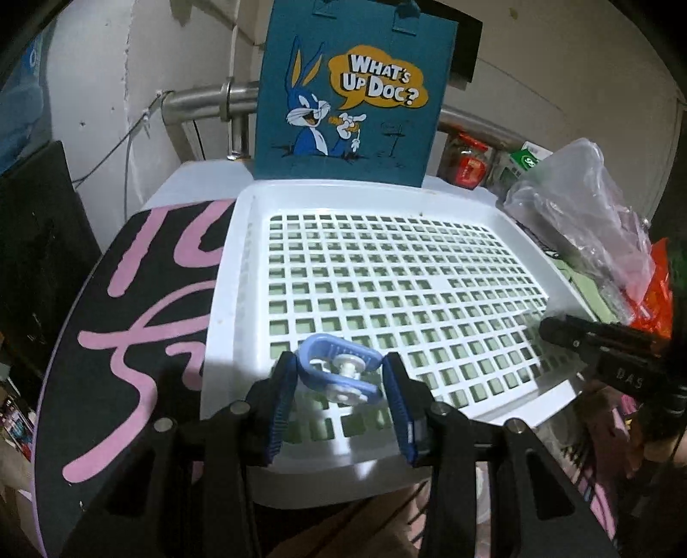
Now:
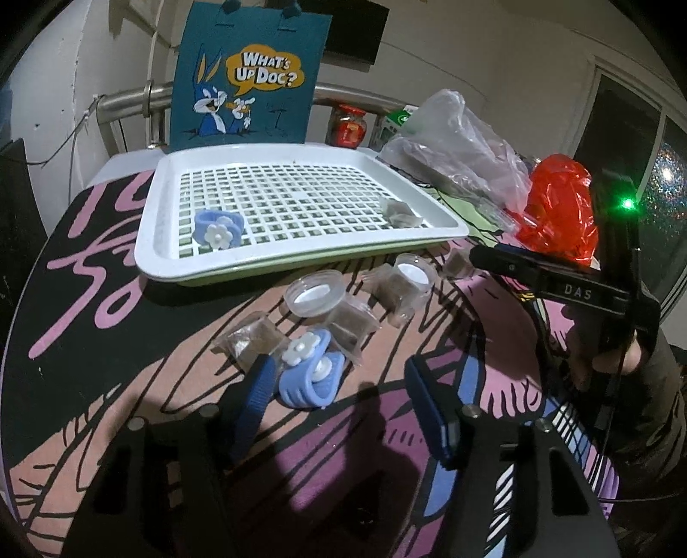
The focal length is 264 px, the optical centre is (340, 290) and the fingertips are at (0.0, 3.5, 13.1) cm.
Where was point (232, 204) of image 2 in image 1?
[345, 278]
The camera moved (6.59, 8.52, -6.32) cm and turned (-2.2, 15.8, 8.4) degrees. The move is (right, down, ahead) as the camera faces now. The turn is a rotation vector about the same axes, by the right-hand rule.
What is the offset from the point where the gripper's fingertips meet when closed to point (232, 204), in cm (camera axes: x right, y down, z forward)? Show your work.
Match in image 1: (345, 278)
Lens distortion: too large to triangulate
Depth: about 23.8 cm
Right of the camera: about -10.7 cm
Down from the camera: about -8.5 cm
From the fingertips = (right, down, depth) - fingertips = (-10.7, -8.5, 23.8) - (0.0, 3.5, 13.1) = (-10.7, -12.0, 10.7) cm
Would the fingertips close on that exact spot? no
